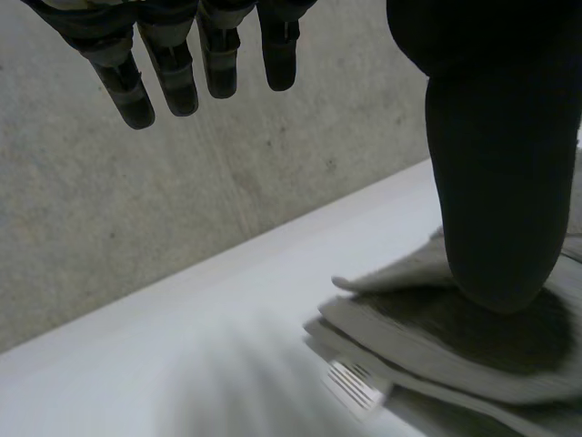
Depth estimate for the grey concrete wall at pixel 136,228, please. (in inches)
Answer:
22.8 inches
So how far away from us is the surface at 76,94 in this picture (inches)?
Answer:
21.0 inches
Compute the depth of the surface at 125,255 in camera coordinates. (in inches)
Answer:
22.6 inches
